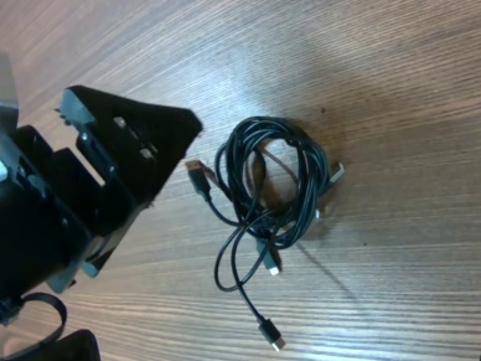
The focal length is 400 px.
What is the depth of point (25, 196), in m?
0.20
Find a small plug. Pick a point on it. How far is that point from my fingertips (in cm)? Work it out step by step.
Where the fingertips would meet: at (295, 353), depth ≈ 9.5 cm
Small plug: at (268, 329), depth ≈ 36.4 cm
Forward = object depth − fingertip depth = 36.4 − 9.5 = 26.9 cm
Right of the fingertips ≈ -2.5 cm
Down from the fingertips ≈ 7.8 cm
Total distance = √(forward² + right² + down²) = √(26.9² + (-2.5)² + 7.8²) = 28.1 cm
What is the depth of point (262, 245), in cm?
35.5
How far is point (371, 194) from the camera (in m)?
0.30
